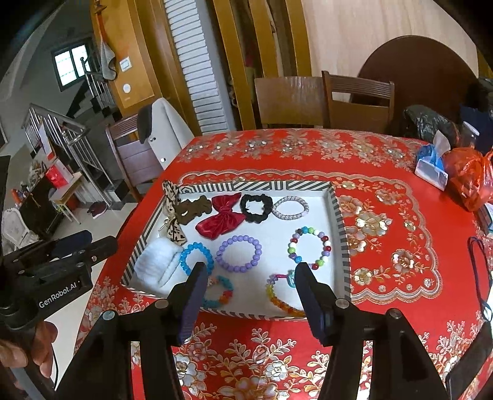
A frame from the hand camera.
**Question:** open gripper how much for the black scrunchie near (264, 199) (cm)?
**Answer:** 5.5 centimetres

